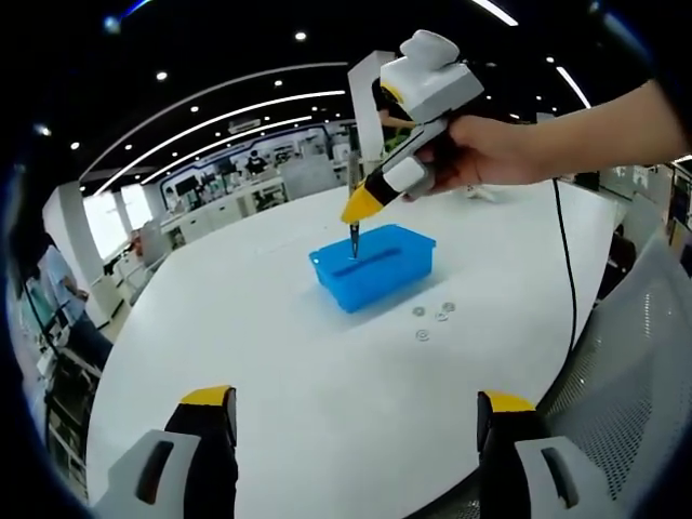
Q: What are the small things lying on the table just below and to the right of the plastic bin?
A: Small round metal washers
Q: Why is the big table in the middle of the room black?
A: It isn't black; it's white.
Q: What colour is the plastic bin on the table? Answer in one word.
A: Blue
Q: Determine whether the container at pixel column 373, row 265 is located at a distance greater than 60 cm from the camera. Answer yes or no.
A: No
